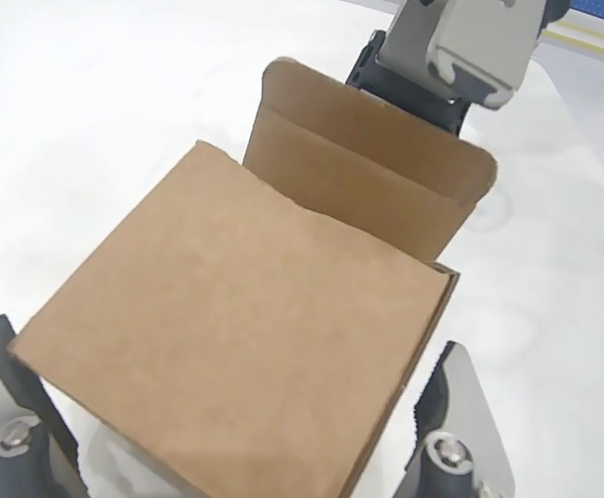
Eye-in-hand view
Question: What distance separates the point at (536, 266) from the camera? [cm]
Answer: 27.5 cm

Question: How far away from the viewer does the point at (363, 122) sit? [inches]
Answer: 4.8 in

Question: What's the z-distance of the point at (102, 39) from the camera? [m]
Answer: 0.350 m

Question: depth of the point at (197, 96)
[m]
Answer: 0.319 m

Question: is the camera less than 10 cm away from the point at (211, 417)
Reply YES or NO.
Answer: YES

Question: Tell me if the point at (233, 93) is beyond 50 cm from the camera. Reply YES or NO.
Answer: NO

